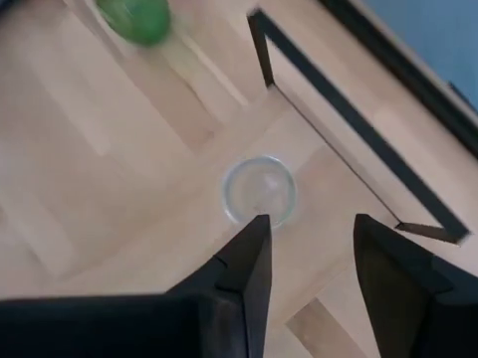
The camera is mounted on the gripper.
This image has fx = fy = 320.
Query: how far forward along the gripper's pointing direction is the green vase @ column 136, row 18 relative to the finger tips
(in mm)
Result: 302
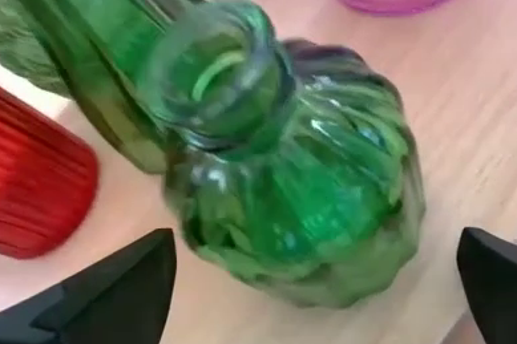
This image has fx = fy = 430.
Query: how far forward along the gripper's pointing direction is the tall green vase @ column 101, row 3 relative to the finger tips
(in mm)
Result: 50
